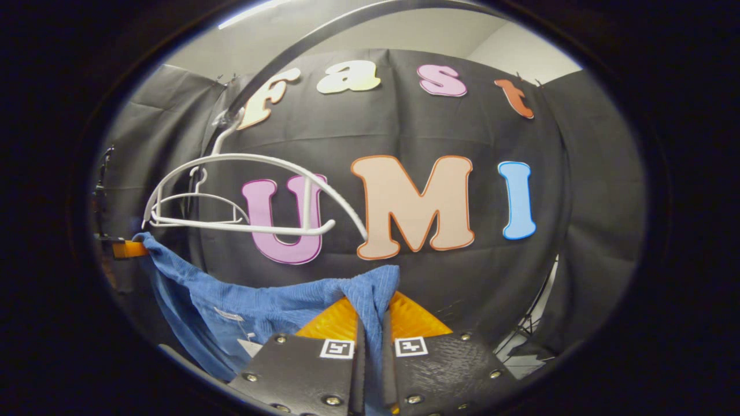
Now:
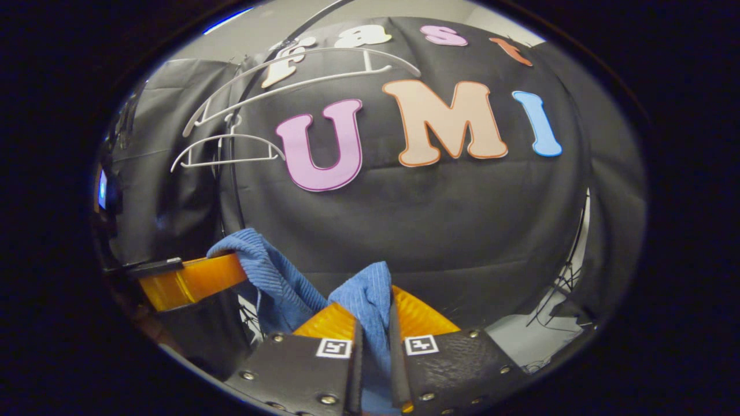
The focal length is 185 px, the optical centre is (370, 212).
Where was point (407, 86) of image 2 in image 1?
[379, 165]
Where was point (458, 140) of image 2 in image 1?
[422, 233]
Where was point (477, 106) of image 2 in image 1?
[452, 189]
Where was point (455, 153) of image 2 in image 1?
[416, 247]
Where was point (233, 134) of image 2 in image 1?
[197, 193]
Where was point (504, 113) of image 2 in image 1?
[482, 191]
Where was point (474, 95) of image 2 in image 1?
[453, 175]
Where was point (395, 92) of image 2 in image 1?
[363, 173]
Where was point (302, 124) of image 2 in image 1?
[267, 191]
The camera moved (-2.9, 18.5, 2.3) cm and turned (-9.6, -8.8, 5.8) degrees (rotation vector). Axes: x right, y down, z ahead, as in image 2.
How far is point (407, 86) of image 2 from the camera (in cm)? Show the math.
Same point in image 1: (379, 165)
Lens distortion: too large to triangulate
Depth by eye ≈ 40.9 cm
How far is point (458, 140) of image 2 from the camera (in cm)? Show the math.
Same point in image 1: (422, 233)
Lens distortion: too large to triangulate
Depth by eye ≈ 43.4 cm
